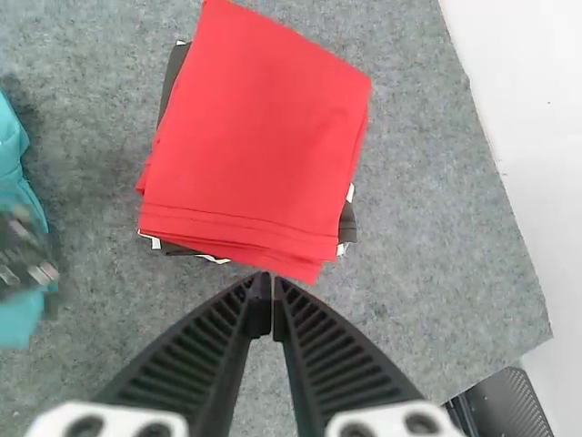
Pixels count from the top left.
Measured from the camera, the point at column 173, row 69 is 30.7 centimeters away.
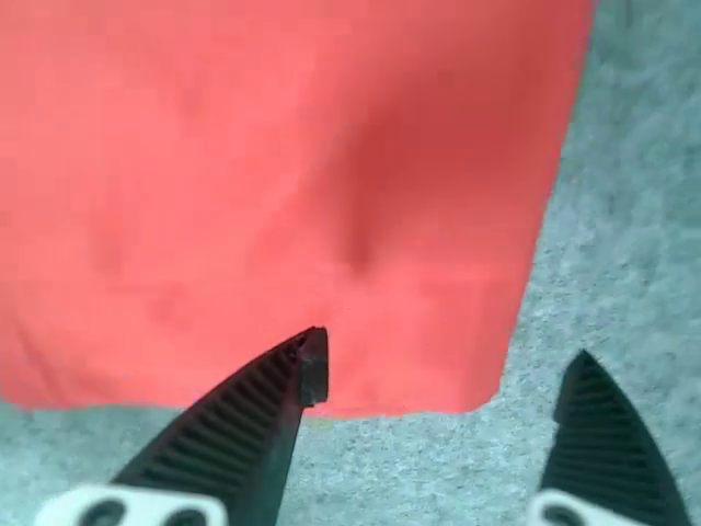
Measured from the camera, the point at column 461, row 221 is 15.1 centimeters away.
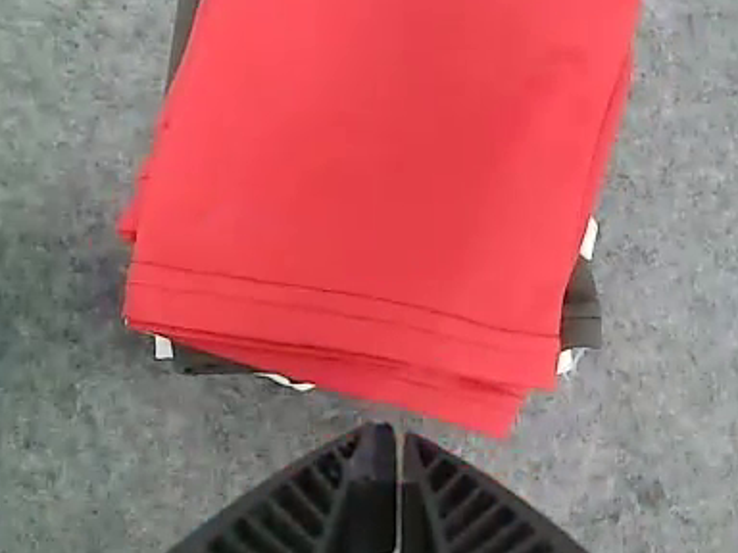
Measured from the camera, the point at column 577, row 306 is 30.7 centimeters away.
